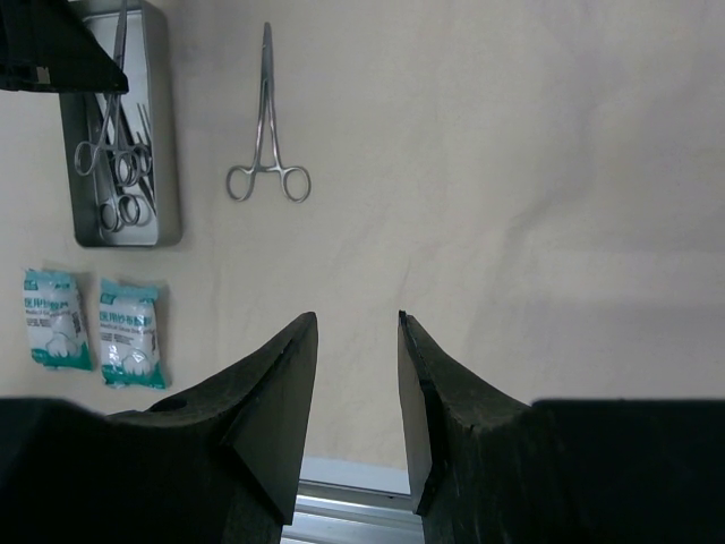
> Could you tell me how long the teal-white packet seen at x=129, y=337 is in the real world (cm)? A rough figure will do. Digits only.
9
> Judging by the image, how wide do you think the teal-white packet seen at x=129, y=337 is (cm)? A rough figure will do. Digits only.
5
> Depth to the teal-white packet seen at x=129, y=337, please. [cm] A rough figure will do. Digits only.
39
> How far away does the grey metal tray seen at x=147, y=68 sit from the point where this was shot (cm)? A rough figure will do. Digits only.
36
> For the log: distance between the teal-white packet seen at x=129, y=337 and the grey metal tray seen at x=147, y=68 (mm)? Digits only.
228
